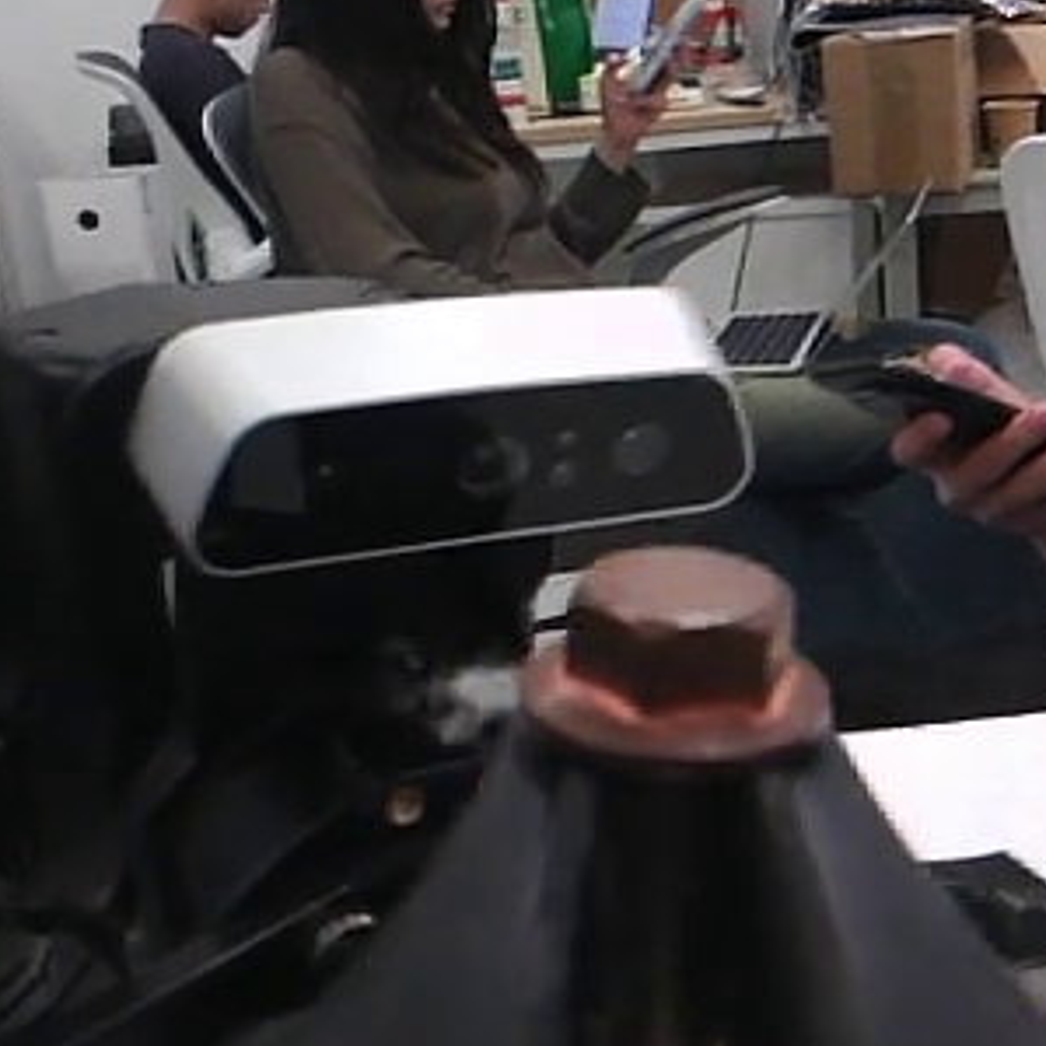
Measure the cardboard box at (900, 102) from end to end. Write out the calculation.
True span: about 19.2 cm
Endpoints: (895, 29), (907, 193)
Span in pixels = sqrt((907 - 895)^2 + (193 - 29)^2) = 164 px
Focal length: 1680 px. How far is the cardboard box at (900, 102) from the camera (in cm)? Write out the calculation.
Distance from the camera = focal length * true span / span in pixels = 1680 * 19.2 / 164 = 196.7 cm
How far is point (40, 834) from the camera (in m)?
0.28
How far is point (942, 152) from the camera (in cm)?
198.8
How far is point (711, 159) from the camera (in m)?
2.25
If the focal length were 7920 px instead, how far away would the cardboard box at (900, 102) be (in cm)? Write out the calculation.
Distance from the camera = focal length * true span / span in pixels = 7920 * 19.2 / 164 = 927.2 cm
